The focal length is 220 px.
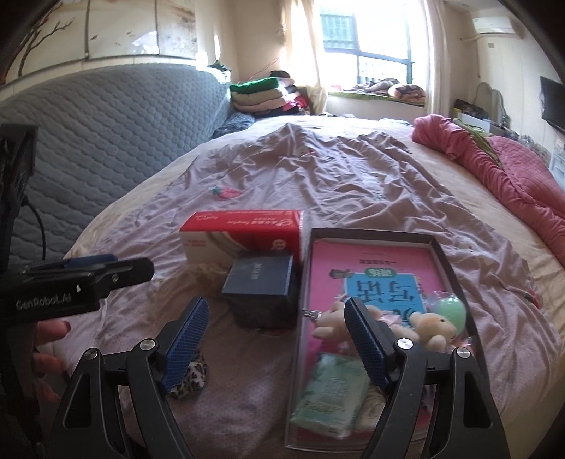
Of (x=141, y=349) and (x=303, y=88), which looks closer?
(x=141, y=349)

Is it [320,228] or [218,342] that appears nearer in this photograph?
[218,342]

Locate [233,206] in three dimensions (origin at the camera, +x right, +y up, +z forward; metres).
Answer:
(-0.104, 0.082, 0.498)

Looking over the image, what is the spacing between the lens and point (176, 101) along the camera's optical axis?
904 millimetres

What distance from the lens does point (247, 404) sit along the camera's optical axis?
0.586ft

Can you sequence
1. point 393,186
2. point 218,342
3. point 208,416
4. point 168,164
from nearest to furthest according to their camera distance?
point 208,416
point 218,342
point 393,186
point 168,164

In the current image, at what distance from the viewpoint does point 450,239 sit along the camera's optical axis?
1.109 feet

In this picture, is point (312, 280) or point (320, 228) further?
point (320, 228)

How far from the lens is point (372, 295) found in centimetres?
27.0

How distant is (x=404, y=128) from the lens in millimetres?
1250

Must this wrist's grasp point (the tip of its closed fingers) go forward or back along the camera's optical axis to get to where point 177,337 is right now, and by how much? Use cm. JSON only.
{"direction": "back", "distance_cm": 5.1}

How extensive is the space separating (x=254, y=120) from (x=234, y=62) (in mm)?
1542

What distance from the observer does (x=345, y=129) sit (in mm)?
1082

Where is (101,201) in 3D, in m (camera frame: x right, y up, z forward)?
(-0.588, 0.135, 0.538)

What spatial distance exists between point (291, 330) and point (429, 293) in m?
0.21

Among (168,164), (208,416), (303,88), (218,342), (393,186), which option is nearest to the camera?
(208,416)

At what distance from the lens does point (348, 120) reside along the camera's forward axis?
133.3cm

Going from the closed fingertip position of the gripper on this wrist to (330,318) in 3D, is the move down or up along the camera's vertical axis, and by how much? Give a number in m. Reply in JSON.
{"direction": "down", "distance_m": 0.037}

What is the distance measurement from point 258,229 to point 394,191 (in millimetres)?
378

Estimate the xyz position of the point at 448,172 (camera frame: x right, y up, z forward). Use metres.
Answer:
(0.668, 0.273, 0.628)

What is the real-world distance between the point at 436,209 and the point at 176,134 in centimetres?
113.4

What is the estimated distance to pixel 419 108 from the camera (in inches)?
82.69

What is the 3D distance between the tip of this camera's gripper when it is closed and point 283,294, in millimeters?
91

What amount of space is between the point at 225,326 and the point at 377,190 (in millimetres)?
483

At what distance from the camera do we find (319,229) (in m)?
0.34

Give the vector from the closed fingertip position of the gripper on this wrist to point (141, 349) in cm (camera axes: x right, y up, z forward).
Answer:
(-5.5, -0.6, -6.4)

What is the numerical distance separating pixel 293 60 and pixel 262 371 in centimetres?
292.9
